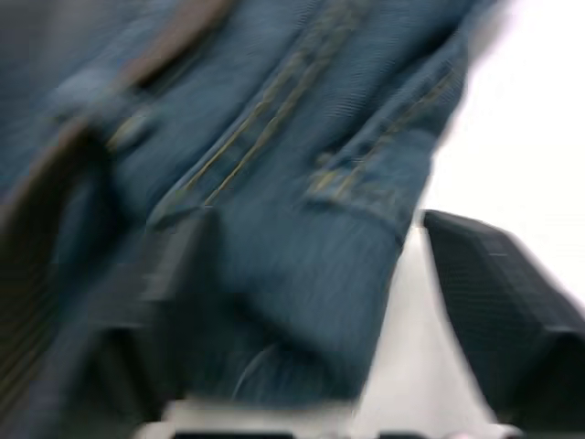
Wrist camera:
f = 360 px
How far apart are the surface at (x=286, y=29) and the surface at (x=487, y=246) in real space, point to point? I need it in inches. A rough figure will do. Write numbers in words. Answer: four inches
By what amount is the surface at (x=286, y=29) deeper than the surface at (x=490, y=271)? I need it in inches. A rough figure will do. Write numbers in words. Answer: three inches
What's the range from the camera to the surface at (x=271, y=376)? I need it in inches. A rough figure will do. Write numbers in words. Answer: four inches
